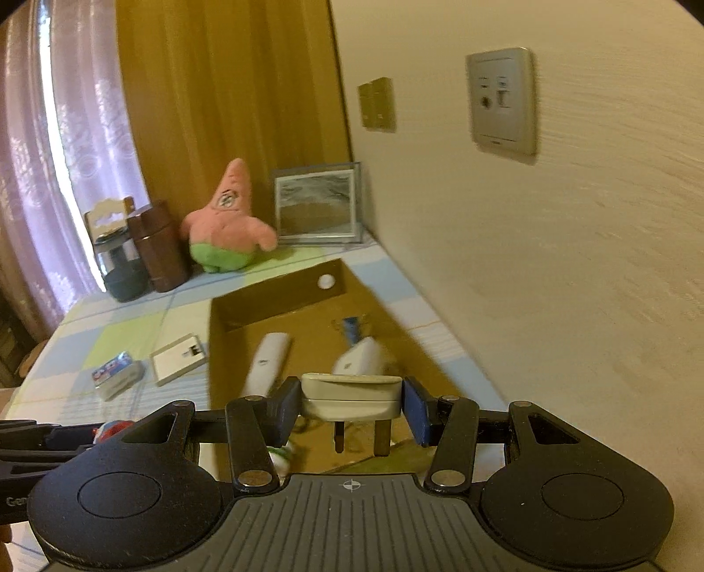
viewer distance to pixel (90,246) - 131.4 cm
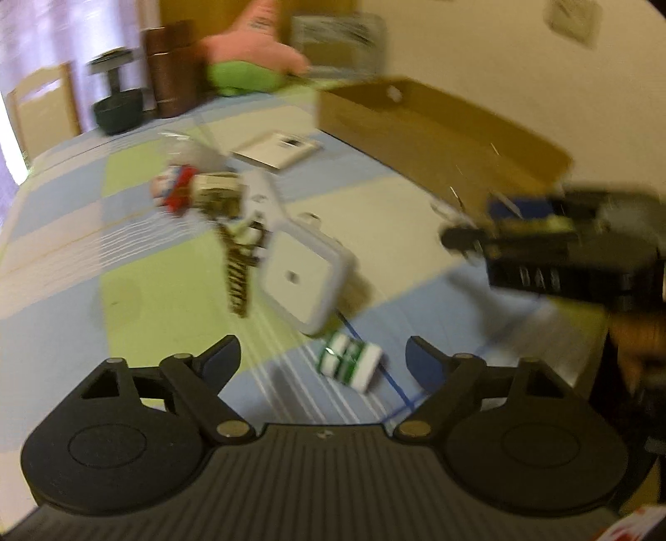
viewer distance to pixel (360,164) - 36.9 cm
